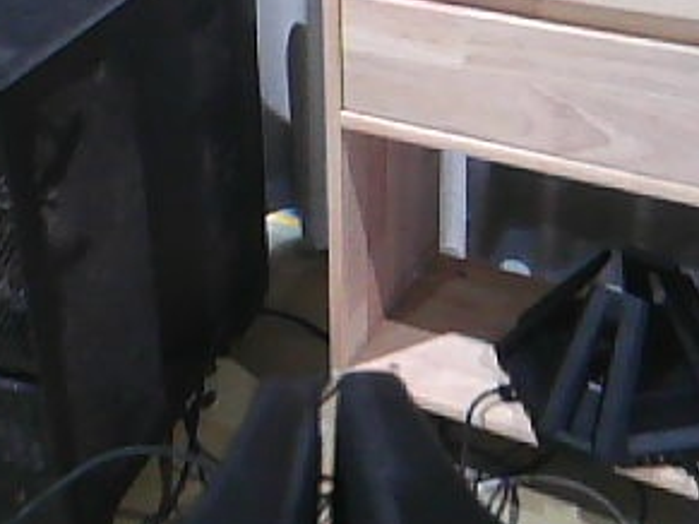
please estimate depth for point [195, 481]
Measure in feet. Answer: 4.8 ft.
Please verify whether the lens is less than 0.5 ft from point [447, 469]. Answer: Yes.
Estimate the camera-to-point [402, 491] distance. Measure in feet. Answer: 0.3 ft.
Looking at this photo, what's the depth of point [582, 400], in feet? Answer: 4.3 ft.
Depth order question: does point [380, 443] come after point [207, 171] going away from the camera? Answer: No.
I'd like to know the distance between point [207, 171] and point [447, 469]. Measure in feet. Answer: 4.5 ft.
